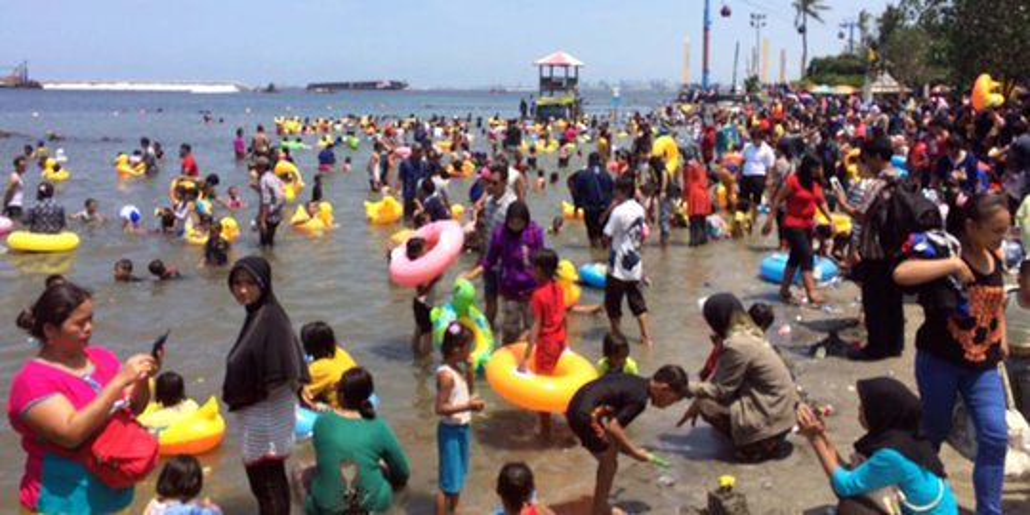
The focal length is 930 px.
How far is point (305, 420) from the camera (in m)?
6.336
